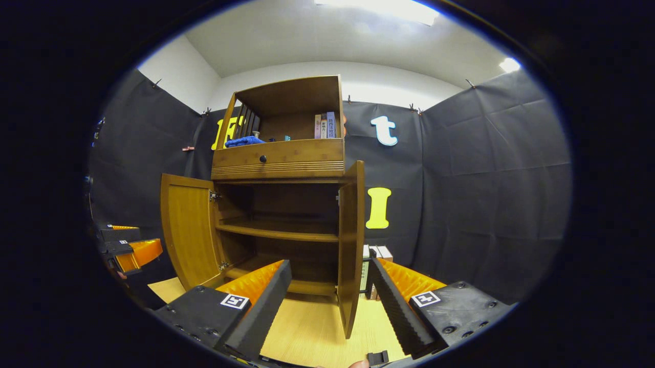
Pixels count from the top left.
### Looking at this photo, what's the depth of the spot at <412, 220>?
1069 millimeters

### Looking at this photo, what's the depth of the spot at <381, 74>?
1251 millimeters

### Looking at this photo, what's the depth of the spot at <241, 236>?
804 millimeters

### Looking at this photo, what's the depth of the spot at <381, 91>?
1223 millimeters

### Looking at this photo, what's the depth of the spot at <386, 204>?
1083 millimeters

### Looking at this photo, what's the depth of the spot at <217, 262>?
546 millimeters

